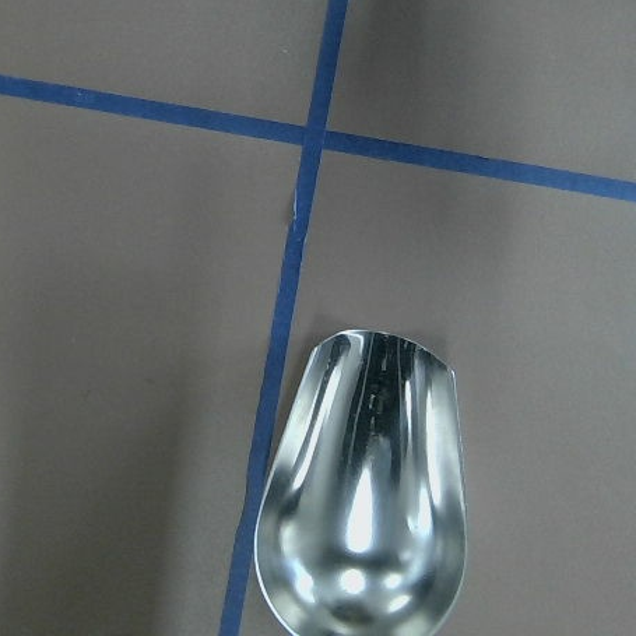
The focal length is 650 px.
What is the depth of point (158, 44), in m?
0.34
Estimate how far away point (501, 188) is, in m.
0.34
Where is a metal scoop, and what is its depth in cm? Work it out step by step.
Pixel: (359, 524)
Opposite edges: (269, 482), (461, 482)
Span in pixels = 461 - 269 = 192 px
Actual span ≈ 9.5 cm
Distance from the camera = focal length * actual span / span in pixels = 650 * 9.5 / 192 = 32.2 cm
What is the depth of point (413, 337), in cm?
33.8
